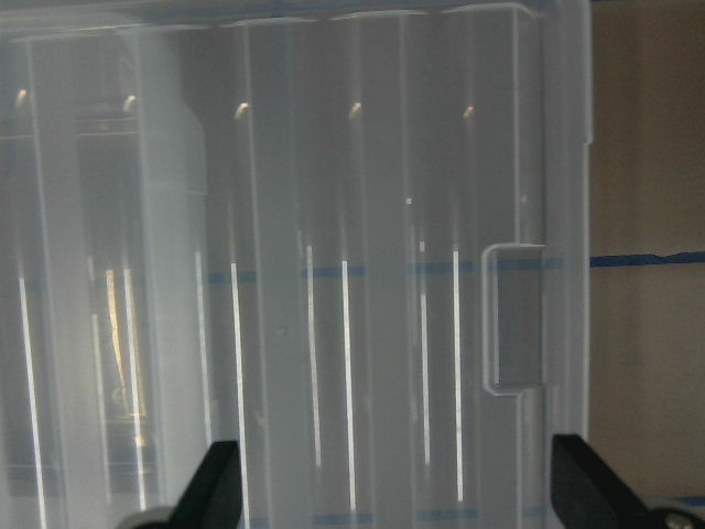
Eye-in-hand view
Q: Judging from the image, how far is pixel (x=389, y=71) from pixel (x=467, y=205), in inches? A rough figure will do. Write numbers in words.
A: Six inches.
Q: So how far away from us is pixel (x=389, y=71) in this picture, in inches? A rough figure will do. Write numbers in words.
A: Eighteen inches.
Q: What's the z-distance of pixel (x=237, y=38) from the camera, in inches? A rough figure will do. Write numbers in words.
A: Eighteen inches.
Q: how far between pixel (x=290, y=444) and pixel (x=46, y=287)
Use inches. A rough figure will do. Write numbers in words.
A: Eleven inches.
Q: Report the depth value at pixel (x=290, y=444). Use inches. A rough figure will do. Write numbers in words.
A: Nineteen inches.
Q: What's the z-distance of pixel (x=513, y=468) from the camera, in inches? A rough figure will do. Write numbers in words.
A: Nineteen inches.
